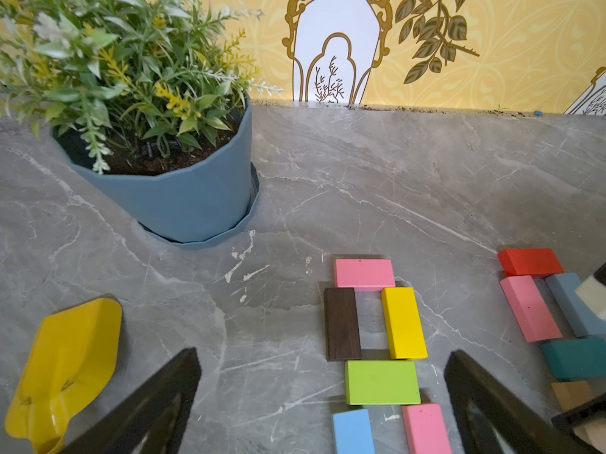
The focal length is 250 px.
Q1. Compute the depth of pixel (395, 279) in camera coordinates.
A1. around 27.2 cm

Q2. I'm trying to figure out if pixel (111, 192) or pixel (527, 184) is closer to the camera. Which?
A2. pixel (111, 192)

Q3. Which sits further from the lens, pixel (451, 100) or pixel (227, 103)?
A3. pixel (451, 100)

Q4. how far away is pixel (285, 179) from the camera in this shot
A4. around 33.2 cm

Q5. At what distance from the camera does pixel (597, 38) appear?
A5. around 37.2 cm

